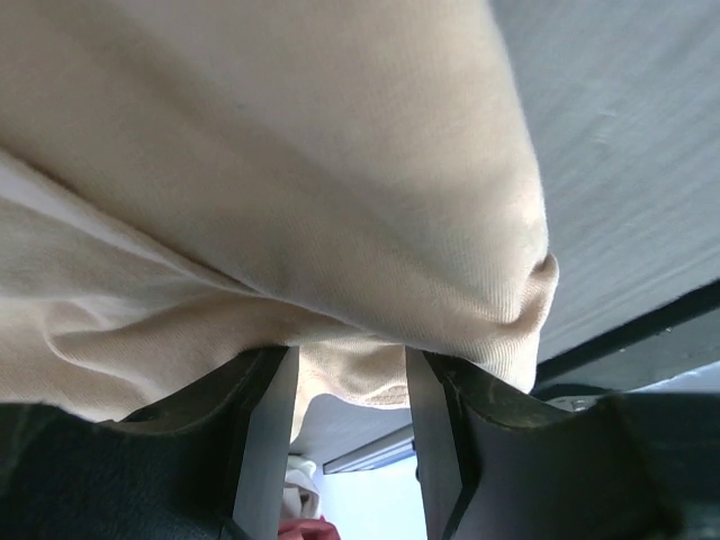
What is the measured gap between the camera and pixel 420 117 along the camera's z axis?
0.08 m

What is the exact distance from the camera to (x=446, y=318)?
11.3 centimetres

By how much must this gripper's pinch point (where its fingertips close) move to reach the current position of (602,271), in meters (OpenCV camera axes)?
(0.088, -0.019, 0.005)

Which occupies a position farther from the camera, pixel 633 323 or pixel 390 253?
pixel 633 323

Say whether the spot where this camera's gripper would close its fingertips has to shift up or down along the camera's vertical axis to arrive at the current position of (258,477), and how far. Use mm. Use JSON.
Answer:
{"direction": "down", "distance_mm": 22}

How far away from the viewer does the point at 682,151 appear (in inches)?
3.89

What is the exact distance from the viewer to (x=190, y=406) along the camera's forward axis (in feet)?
0.24

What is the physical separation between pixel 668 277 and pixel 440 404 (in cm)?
13.5

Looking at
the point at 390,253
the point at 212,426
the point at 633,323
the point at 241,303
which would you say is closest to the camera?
the point at 212,426

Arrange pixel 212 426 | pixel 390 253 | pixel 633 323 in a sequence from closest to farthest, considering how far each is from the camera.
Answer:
1. pixel 212 426
2. pixel 390 253
3. pixel 633 323

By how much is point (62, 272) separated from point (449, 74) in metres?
0.10

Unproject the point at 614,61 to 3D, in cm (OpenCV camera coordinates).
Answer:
(4.3, -3.6, 7.4)

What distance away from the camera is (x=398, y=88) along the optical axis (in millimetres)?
76

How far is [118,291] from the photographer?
11.2 cm

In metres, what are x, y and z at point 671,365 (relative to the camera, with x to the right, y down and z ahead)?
(0.204, 0.061, 0.288)

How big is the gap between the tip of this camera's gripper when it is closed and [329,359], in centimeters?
1.6

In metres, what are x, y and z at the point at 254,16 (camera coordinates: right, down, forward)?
(-0.016, -0.039, 0.066)

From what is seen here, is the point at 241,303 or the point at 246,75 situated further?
the point at 241,303

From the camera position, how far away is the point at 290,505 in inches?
15.33

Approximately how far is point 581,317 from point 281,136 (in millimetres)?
164

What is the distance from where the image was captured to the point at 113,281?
110mm

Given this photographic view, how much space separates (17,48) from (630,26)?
0.317ft

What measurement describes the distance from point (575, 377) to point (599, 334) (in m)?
0.07

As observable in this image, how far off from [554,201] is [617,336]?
0.559 ft

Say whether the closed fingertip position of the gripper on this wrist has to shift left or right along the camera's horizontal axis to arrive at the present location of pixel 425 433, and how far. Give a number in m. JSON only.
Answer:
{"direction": "right", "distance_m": 0.019}

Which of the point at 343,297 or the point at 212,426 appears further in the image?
the point at 343,297

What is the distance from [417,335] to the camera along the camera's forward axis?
0.371ft
